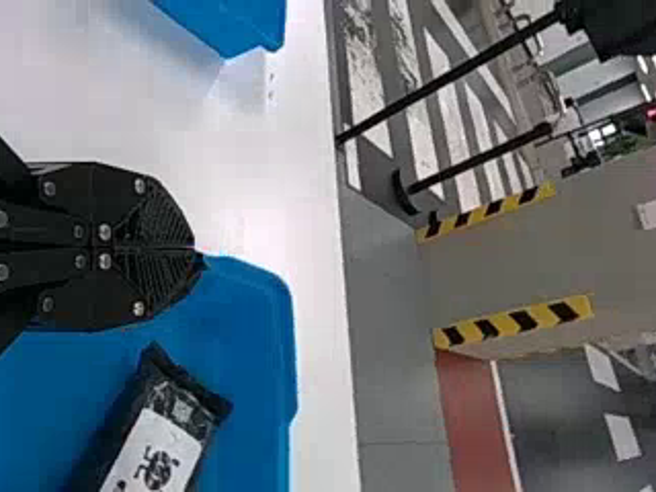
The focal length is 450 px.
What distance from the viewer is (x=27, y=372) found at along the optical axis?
29.3cm

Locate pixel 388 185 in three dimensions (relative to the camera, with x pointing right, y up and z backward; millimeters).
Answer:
(358, 361, -2645)

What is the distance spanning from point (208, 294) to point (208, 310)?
0.083ft

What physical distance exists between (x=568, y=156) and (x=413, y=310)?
6.273 metres

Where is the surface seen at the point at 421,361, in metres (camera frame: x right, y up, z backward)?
(0.474, -0.590, -2.262)

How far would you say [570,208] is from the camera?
2151 mm

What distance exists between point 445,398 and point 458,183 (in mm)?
1973

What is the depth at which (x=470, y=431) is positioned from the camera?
8.045 ft

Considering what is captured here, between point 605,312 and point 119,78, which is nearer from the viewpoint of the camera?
point 119,78

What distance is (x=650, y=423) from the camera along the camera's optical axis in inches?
287.83

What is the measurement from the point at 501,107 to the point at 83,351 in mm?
7413

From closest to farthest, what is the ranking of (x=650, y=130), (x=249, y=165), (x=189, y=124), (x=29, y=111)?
(x=29, y=111)
(x=189, y=124)
(x=249, y=165)
(x=650, y=130)

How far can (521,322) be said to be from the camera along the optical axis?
2151 mm

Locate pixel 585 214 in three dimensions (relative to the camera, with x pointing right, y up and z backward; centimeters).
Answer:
(122.6, 15.2, -209.9)

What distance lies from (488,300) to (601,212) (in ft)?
2.190

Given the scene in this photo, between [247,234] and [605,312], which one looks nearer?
[247,234]

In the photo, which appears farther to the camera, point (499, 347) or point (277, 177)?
point (499, 347)

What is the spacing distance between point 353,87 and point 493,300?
4.895ft

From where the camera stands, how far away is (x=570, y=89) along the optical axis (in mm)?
8006

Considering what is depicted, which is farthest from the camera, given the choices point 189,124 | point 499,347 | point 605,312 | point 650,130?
point 650,130

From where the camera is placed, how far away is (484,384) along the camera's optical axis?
9.291 ft

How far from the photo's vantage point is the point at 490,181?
4.643m

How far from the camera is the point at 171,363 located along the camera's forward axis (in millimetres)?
346
